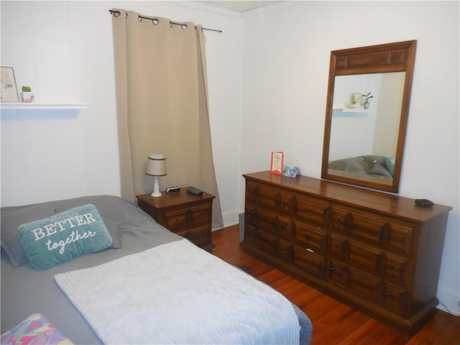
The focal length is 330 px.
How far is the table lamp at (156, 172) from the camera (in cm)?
299.6
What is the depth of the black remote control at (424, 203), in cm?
226.4
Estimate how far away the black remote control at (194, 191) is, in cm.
322.9
